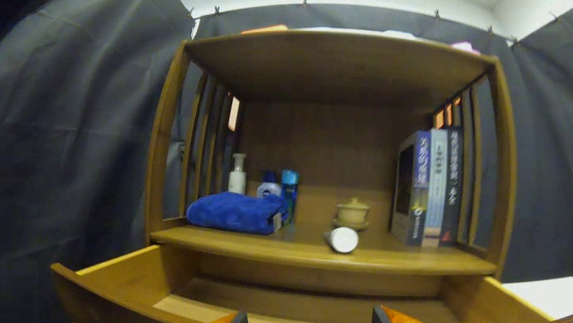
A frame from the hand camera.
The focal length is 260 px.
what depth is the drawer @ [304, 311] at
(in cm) 34.8
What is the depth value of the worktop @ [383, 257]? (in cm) 33.0
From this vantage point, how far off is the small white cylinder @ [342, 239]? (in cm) 34.2
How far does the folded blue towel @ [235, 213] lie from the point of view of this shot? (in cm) 45.1
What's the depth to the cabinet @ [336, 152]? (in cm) 68.2
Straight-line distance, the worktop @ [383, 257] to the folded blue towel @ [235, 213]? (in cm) 26.7
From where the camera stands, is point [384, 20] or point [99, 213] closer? point [99, 213]
